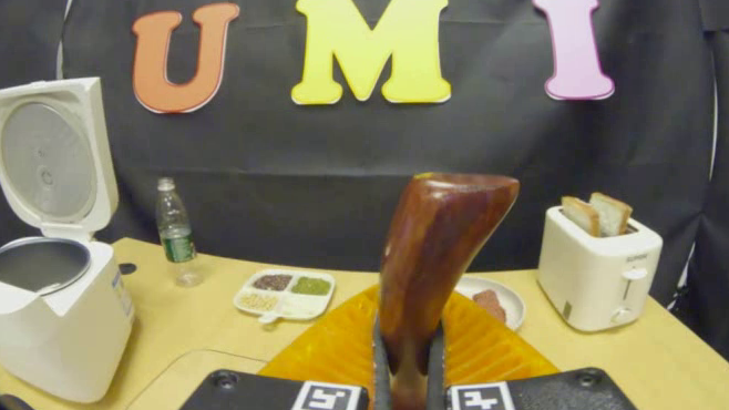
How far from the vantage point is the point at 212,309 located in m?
0.542

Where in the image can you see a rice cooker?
(44, 324)

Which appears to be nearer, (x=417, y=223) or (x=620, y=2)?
(x=417, y=223)

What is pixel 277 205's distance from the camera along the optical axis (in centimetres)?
80.8

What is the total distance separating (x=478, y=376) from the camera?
0.271 feet

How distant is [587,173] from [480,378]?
81.0 centimetres

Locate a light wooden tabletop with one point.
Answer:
[665, 379]

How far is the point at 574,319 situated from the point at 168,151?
915mm

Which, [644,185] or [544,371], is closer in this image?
[544,371]

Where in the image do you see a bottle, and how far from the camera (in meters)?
(174,229), 0.566 meters

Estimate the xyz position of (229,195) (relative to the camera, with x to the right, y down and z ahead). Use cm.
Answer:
(-32.1, -1.6, 80.7)

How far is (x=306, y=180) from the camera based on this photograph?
0.786m

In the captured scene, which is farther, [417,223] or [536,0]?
[536,0]

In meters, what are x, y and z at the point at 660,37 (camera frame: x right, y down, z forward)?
(0.747, -0.446, 0.561)

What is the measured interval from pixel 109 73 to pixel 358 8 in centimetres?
70.6

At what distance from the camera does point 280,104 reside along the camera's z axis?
74.4cm

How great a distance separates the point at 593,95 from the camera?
2.123 ft

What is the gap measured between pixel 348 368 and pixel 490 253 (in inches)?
30.26

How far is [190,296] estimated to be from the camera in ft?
1.894

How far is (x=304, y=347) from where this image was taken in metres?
0.103
